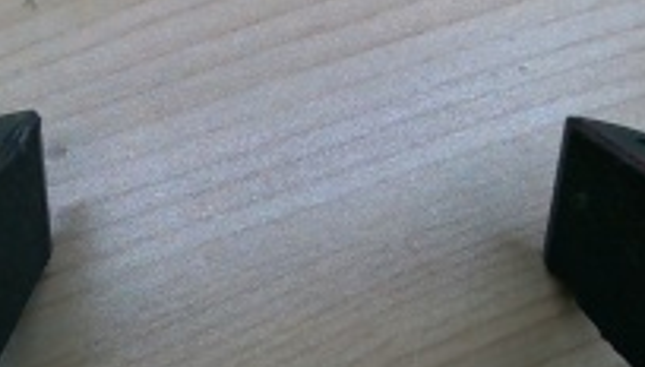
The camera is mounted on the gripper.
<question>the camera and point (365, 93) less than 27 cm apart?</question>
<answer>yes</answer>
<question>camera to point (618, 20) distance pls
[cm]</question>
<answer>Its depth is about 13.1 cm.</answer>
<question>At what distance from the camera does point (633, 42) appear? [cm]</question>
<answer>Approximately 12.9 cm.</answer>
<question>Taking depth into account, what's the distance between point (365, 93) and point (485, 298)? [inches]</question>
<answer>Just about 1.5 in.</answer>
